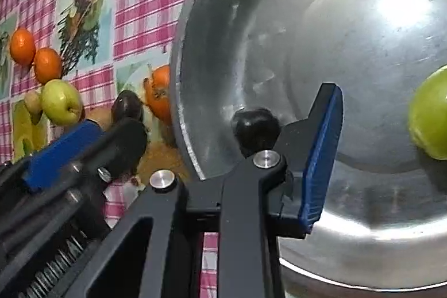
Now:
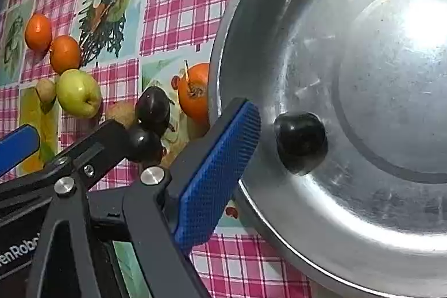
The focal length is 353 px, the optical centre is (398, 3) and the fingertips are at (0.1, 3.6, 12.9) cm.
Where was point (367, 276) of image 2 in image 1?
[325, 266]
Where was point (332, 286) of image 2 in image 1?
[292, 276]
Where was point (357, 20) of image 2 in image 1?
[307, 13]
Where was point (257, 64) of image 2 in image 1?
[215, 62]
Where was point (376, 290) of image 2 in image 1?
[333, 280]
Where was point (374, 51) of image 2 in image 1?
[324, 44]
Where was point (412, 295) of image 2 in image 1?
[368, 285]
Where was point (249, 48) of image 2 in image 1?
[205, 47]
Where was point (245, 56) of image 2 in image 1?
[202, 55]
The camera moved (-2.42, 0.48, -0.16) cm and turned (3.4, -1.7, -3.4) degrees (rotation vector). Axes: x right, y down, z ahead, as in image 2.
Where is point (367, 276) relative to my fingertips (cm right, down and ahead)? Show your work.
Match in image 1: (325, 266)
Lens distortion: too large to triangulate
Depth by eye: about 12.4 cm
Right of the camera: about -1.4 cm
Down from the camera: about 12.3 cm
Offset = (right, down, depth) - fingertips = (-1.4, 12.3, 12.4) - (0.1, 3.6, 12.9) = (-1.5, 8.7, -0.5) cm
Is that point where the fingertips would close? no
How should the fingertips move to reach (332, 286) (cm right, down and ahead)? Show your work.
Match in image 1: (292, 276)
Lens distortion: too large to triangulate
Depth by eye: about 11.6 cm
Right of the camera: about -2.9 cm
Down from the camera: about 12.4 cm
Offset = (right, down, depth) - fingertips = (-2.9, 12.4, 11.6) - (0.1, 3.6, 12.9) = (-3.0, 8.8, -1.3) cm
Is that point where the fingertips would close? no
